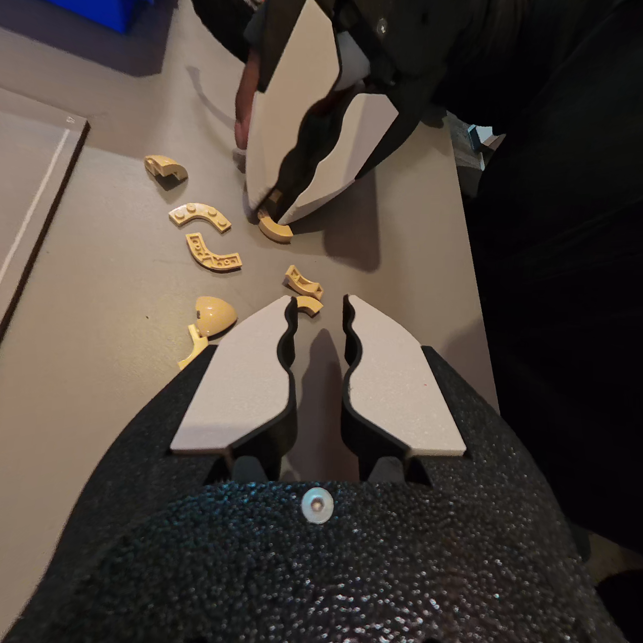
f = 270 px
In camera coordinates, the tan arch located at 308,306 has a depth of 17 cm.
The depth of the hollow arch located at 302,283 is 17 cm.
The distance between the lens and the point at 579,381 is 19 cm.
The estimated depth of the dome located at 215,318 from the camera is 14 cm.
